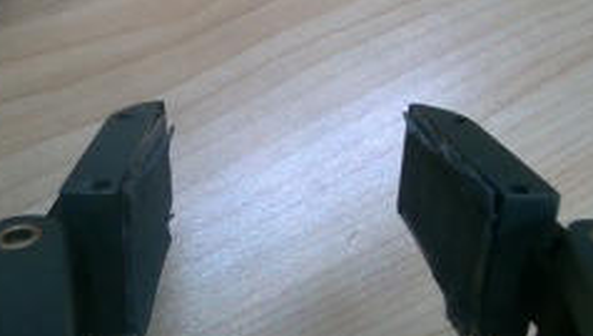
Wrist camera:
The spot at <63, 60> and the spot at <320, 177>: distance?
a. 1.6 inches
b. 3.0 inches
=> b
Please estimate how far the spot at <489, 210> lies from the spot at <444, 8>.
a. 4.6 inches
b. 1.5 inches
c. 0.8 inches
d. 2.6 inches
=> a
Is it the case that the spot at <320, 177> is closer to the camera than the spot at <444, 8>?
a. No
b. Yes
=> b
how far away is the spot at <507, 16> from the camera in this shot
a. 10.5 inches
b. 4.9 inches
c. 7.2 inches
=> c
